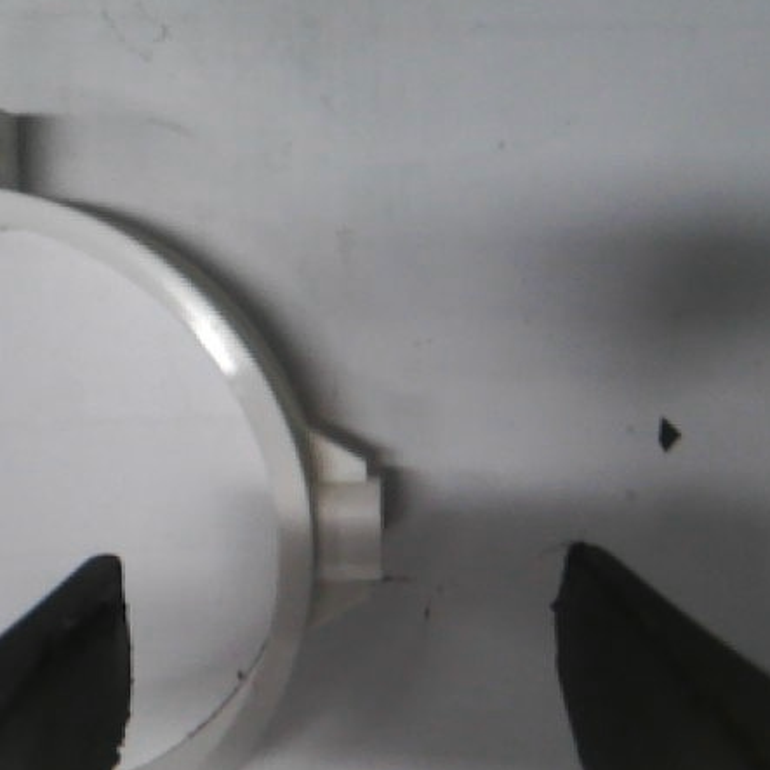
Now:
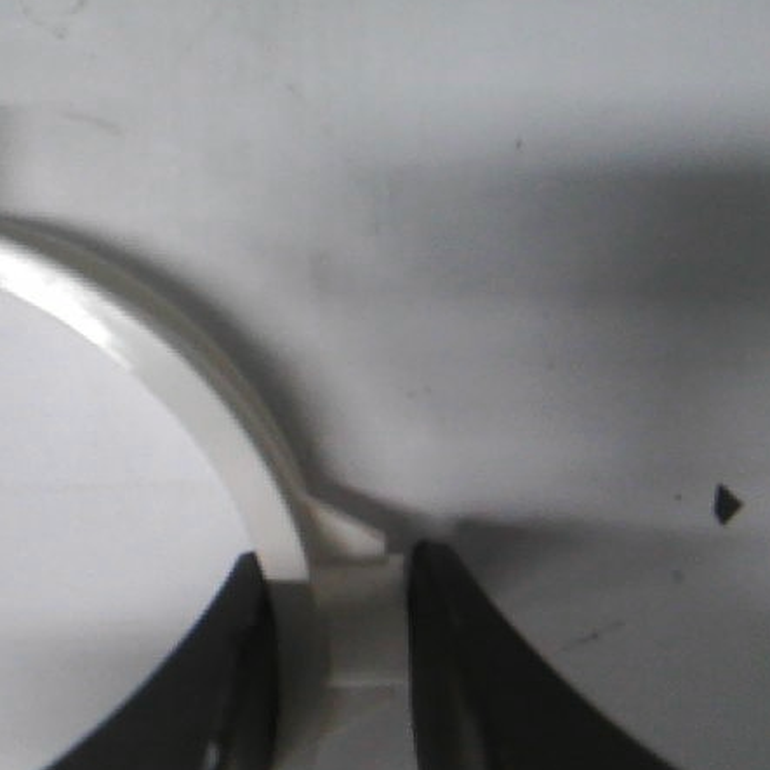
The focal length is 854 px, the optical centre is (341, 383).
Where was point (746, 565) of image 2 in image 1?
[685, 486]
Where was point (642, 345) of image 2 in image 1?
[601, 307]
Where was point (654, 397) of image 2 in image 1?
[610, 349]
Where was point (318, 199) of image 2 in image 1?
[345, 189]
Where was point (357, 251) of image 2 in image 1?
[375, 230]
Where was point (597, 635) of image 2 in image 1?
[565, 542]
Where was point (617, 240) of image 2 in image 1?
[581, 224]
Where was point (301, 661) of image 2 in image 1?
moved
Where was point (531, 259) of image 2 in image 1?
[513, 238]
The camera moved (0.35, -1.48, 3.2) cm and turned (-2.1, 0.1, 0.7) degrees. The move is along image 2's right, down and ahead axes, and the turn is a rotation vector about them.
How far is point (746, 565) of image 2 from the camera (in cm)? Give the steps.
Same point in image 1: (685, 486)
Lens distortion: small
With the camera's turn undone = (685, 486) rotated by (2.1, -0.1, -0.7) degrees = (683, 450)
Shift in y = 450 − 565 = -115 px
Pixels from centre = 450 − 383 = 67 px
Depth = (focal length × move down − pixels from centre × move ahead) / shift = (854 × (-1.48) − 67 × 3.2) / (-115) = (-1263.92 − 214.4) / (-115) = -1478.32 / (-115) = 12.9 cm
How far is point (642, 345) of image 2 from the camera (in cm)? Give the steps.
Same point in image 1: (601, 307)
Lens distortion: small
With the camera's turn undone = (601, 307) rotated by (2.1, -0.1, -0.7) degrees = (599, 272)
Shift in y = 272 − 345 = -73 px
Pixels from centre = 272 − 383 = -111 px
Depth = (focal length × move down − pixels from centre × move ahead) / shift = (854 × (-1.48) − (-111) × 3.2) / (-73) = (-1263.92 − (-355.2)) / (-73) = -908.72 / (-73) = 12.4 cm
